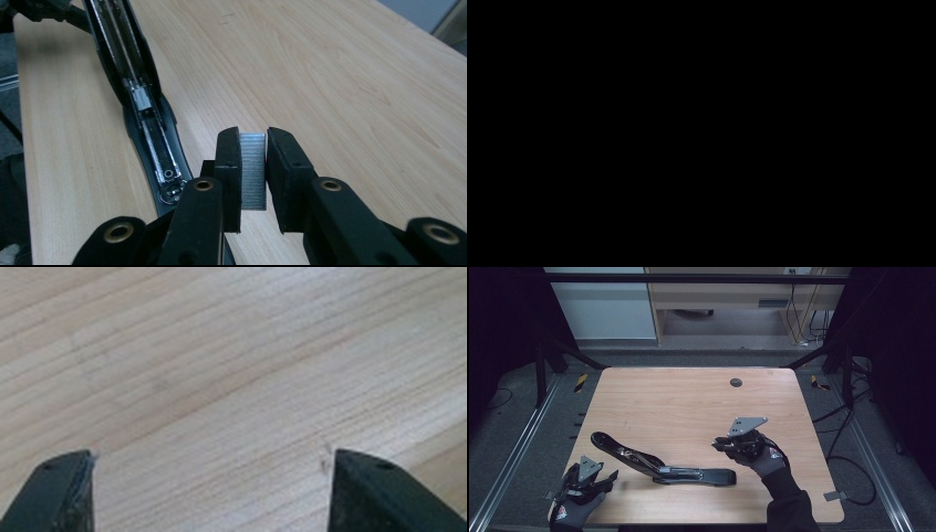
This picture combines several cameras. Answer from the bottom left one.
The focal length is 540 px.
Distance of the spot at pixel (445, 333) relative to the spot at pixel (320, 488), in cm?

7.2cm

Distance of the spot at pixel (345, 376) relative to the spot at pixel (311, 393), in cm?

1.3cm

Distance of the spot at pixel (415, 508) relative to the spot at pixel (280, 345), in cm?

11.1cm

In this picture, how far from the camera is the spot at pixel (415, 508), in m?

0.084m

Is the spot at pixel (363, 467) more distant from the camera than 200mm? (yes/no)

no

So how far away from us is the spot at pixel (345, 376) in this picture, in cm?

18.1cm

